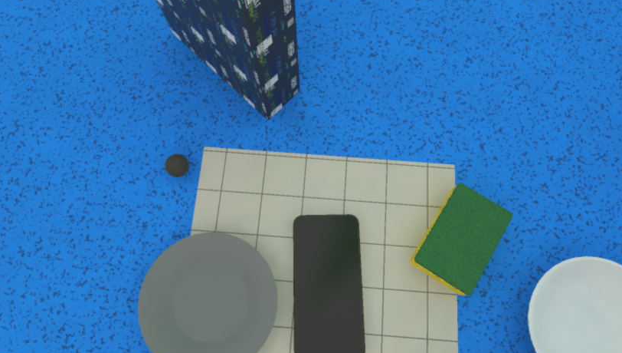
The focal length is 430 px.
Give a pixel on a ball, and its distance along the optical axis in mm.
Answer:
(177, 165), 500 mm

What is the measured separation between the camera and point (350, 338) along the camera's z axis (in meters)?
0.463

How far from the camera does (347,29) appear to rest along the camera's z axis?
58.2 cm

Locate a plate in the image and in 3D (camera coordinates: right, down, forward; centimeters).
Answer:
[207,301], at (-11.4, 13.8, 47.8)

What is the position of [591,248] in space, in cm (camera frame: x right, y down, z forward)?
(32.4, 8.3, 49.8)

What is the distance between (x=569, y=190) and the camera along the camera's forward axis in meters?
0.517

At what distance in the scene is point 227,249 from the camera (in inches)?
19.14

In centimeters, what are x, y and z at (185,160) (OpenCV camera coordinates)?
(-14.8, -1.8, 50.8)

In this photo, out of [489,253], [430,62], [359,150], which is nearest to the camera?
[489,253]

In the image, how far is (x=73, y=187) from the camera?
52.0cm

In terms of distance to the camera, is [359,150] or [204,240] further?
[359,150]

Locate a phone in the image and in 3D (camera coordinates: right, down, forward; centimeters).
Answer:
[328, 288], at (1.9, 12.4, 47.8)

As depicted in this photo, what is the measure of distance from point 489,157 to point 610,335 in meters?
0.231

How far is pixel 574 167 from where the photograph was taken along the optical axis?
52.6 cm

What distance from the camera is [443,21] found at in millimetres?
585

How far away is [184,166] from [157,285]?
0.448 feet

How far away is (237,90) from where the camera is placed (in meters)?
0.547

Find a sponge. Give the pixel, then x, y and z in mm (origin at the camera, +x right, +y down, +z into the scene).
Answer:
(461,239), at (165, 69, 471)

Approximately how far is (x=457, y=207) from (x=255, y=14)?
297 mm

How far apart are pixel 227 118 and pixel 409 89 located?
0.773 feet

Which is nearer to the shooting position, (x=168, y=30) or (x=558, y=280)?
(x=558, y=280)
